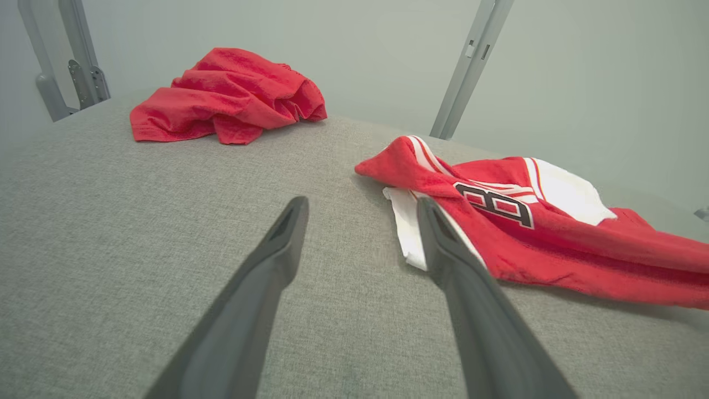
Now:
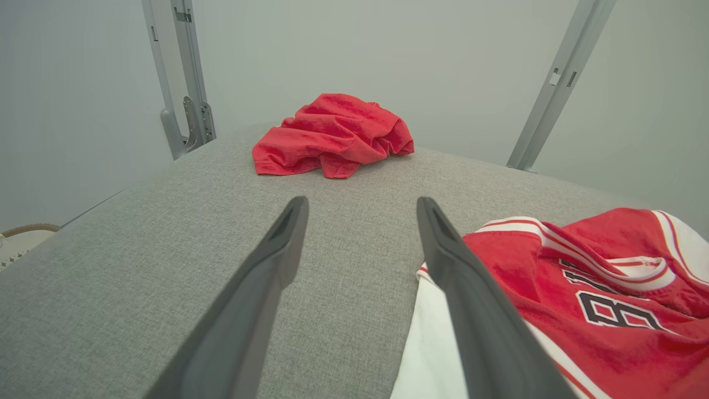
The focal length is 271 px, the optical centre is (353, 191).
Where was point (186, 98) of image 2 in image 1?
[72, 63]
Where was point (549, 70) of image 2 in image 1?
[465, 42]
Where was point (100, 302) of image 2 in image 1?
out of view
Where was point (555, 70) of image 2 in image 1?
[470, 42]
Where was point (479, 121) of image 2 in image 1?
[402, 92]
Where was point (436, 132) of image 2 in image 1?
[362, 103]
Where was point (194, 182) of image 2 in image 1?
[53, 152]
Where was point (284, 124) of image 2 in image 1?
[173, 84]
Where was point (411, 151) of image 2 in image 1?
[323, 116]
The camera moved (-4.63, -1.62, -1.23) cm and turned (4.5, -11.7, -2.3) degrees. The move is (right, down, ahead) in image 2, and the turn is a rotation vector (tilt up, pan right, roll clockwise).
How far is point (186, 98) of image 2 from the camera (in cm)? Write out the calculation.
In image 1: (72, 63)
Lens distortion: too large to triangulate
Estimated depth ≈ 85.7 cm
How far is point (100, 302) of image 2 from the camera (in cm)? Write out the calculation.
In image 1: out of view, so can't triangulate
Estimated depth ≈ 19.2 cm
